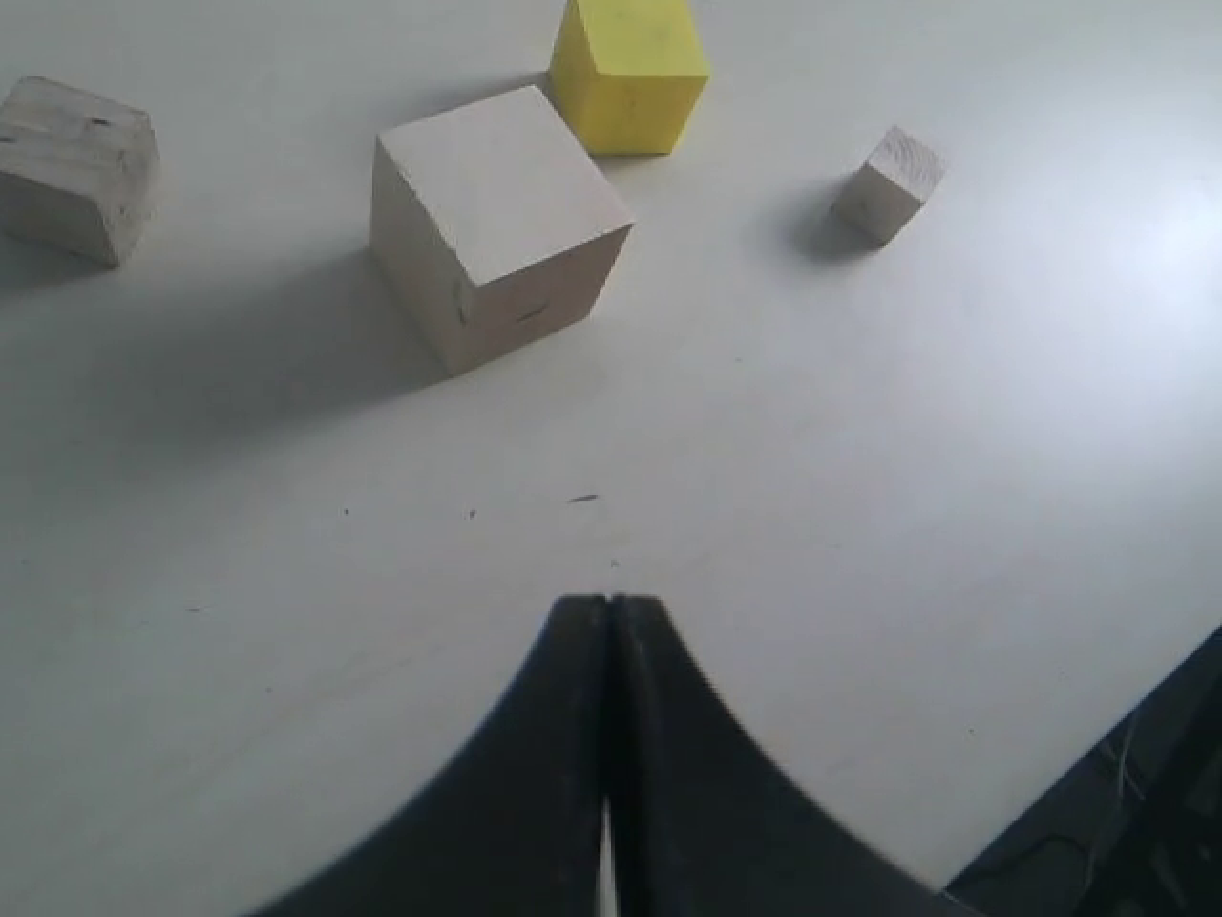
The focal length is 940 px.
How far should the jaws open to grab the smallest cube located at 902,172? 3.8cm
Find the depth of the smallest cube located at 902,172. 50.5cm
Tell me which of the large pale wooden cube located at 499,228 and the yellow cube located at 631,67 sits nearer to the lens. The large pale wooden cube
